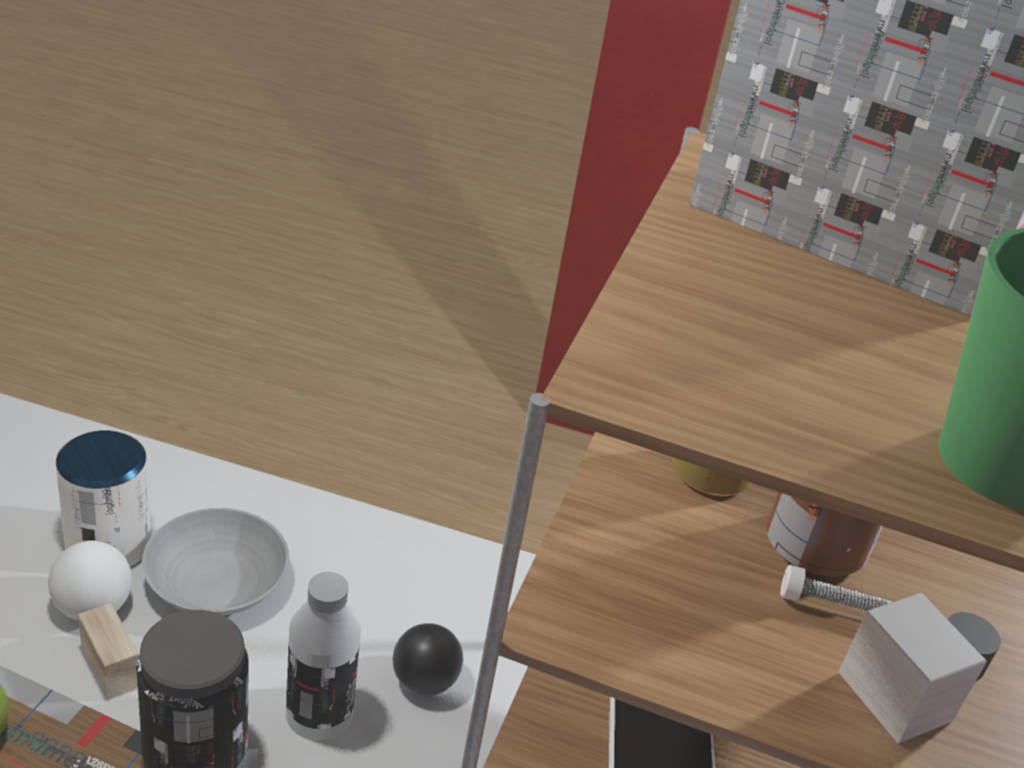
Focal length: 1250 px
Q1. What's the 3D distance the ball at (427, 659) to the can at (105, 492)? [cm] Round it.
A1. Estimated: 30 cm.

Q2. What's the 3D distance the block at (108, 650) to the bolt at (824, 591)? [cm] Round it.
A2. Estimated: 58 cm.

Q3. What's the 3D distance point (21, 24) to point (826, 314)? [cm] Round it.
A3. Estimated: 331 cm.

Q4. What's the 3D distance point (775, 28) to point (811, 78)? [cm] Round it.
A4. Estimated: 3 cm.

Q5. What's the 3D distance point (245, 666) to point (964, 278)? [cm] Round it.
A5. Estimated: 57 cm.

Q6. What depth does the camera see the can at (105, 492) at? [cm] Round it.
A6. 104 cm.

Q7. Is the separation between the ball at (427, 659) and the camera under 200 cm?
A7. Yes.

